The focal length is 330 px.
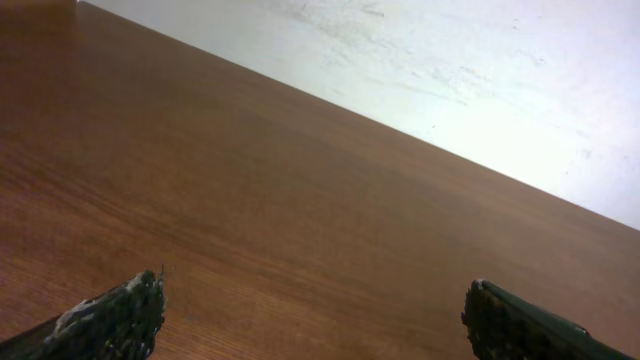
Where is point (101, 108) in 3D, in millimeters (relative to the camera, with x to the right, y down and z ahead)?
(-268, -88, 393)

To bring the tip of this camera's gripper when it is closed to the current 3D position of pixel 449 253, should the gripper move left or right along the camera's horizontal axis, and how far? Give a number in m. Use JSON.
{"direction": "right", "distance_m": 0.158}

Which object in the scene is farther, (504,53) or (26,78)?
(504,53)

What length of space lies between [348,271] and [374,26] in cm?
41.6

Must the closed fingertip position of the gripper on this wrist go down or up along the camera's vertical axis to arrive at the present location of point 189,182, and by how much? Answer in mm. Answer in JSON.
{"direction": "up", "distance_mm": 32}

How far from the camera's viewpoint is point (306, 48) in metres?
0.583

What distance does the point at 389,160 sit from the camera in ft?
1.732

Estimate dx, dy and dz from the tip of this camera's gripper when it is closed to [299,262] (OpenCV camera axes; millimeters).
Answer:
(-20, 45, 219)

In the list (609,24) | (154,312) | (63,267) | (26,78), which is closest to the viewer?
(154,312)

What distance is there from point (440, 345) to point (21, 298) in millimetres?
326

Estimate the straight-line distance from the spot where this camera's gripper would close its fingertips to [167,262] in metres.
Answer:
0.218

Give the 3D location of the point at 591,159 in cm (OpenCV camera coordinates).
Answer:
(49.2, -3.8, 58.3)

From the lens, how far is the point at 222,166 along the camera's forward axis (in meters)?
0.385

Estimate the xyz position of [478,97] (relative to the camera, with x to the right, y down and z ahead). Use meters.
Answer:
(0.277, -0.146, 0.567)

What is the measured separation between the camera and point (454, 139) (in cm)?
61.8

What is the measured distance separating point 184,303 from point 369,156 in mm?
349

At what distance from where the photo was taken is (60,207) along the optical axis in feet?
0.903

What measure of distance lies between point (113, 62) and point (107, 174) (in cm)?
25.6

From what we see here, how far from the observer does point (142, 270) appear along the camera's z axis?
0.257 m

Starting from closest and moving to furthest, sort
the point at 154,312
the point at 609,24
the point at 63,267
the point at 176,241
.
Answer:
the point at 154,312 < the point at 63,267 < the point at 176,241 < the point at 609,24

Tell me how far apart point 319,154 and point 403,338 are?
269mm

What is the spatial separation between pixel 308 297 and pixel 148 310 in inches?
8.42

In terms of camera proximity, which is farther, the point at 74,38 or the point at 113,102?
the point at 74,38

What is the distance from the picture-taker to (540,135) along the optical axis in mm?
579

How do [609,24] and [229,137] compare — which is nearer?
[229,137]

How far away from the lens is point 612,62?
49.9 centimetres

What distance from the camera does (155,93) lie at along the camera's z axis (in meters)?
0.456
